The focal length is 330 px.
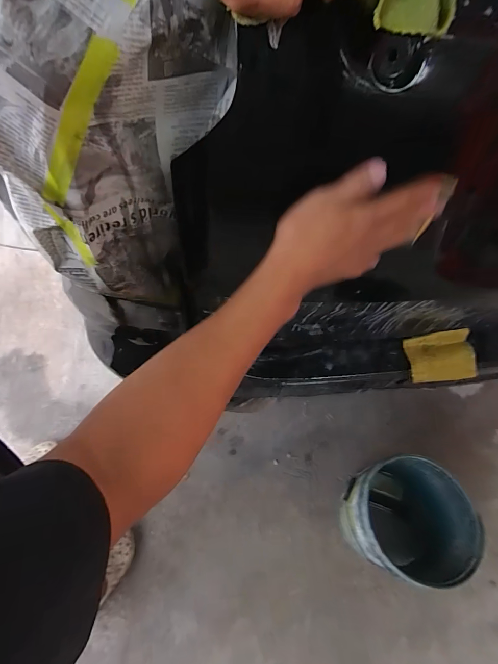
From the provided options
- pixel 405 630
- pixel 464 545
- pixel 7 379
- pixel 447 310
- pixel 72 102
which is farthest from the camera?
pixel 7 379

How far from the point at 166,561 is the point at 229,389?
1025 mm

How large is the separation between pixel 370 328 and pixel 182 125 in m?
0.470

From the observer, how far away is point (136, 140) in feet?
0.984

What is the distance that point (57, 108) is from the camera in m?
0.248

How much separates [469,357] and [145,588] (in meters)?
1.076

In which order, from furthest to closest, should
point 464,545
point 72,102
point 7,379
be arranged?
1. point 7,379
2. point 464,545
3. point 72,102

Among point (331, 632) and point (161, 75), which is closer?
point (161, 75)

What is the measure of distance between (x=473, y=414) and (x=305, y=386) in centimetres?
106.6

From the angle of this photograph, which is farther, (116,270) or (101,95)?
(116,270)

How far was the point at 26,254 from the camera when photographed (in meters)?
1.519

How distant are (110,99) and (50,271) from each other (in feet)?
4.705

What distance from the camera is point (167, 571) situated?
100.9 centimetres

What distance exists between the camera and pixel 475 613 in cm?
101.4

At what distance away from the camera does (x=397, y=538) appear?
3.180ft

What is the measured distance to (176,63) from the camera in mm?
266

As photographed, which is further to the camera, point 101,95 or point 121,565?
point 121,565

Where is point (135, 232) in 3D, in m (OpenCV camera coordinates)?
(-0.125, -0.109, 0.368)

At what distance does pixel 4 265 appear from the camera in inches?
58.36

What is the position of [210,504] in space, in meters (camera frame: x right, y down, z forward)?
(-0.127, 0.576, 1.116)

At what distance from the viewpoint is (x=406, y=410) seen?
4.074ft

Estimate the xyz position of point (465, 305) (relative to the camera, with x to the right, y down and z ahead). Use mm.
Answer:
(355, -43, 549)

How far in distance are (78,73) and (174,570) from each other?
119.3 cm
